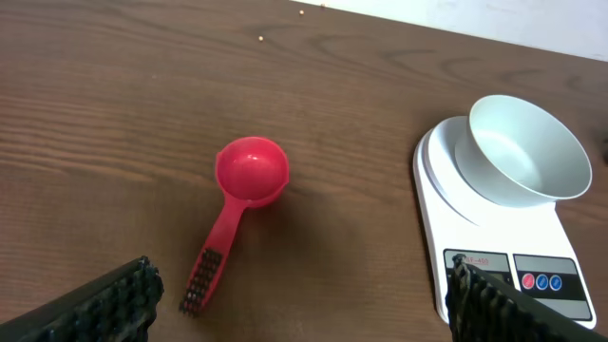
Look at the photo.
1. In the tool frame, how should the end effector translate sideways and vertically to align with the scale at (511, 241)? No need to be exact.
It's 20 centimetres to the right and 12 centimetres down.
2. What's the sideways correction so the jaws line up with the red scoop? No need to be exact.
Maybe 5 centimetres to the left.
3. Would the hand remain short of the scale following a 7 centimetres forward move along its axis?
Yes.
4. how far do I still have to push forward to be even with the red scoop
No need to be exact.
20 centimetres more.
